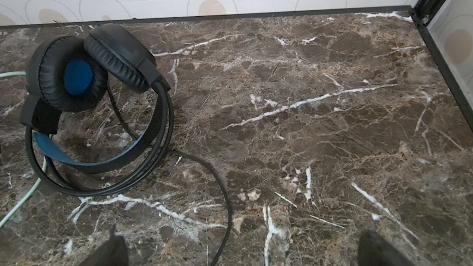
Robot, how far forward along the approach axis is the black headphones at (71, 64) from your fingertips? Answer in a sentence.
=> Counting only the direction the gripper points, the black headphones at (71, 64) is ahead of the jaw tips by 10.0 in.
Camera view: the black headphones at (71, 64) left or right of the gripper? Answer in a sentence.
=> Compared with the jaws, the black headphones at (71, 64) is off to the left.
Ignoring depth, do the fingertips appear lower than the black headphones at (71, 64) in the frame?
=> Yes.
